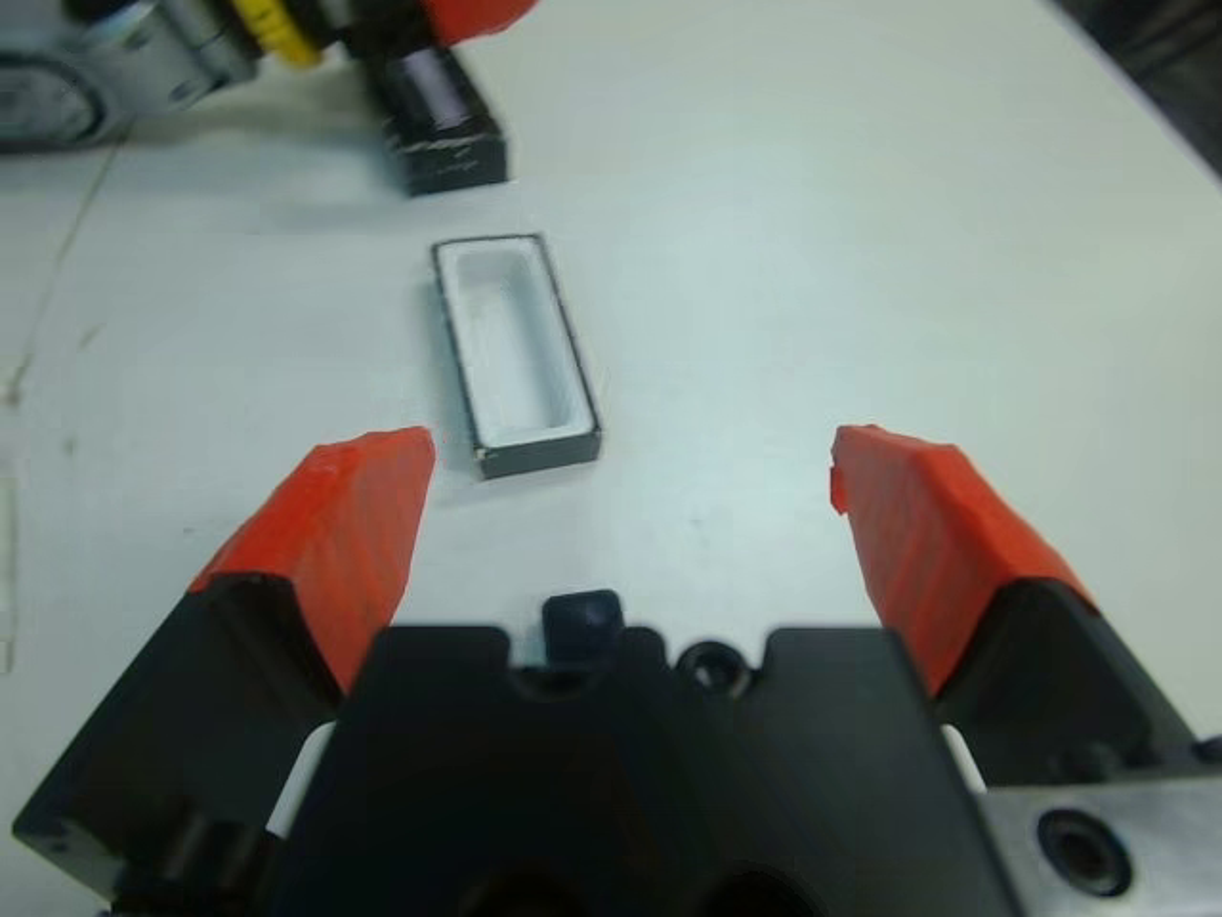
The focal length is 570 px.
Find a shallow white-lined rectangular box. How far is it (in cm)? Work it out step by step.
Location: (512, 375)
Edges: (457, 364), (573, 339)
Size in the image = √((573 − 457)² + (364 − 339)²) = 119 px
Real size ≈ 4.7 cm
Depth = focal length × real size / size in the image = 570 × 4.7 / 119 = 22.5 cm
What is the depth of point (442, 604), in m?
0.20
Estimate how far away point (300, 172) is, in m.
0.27
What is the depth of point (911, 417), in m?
0.27
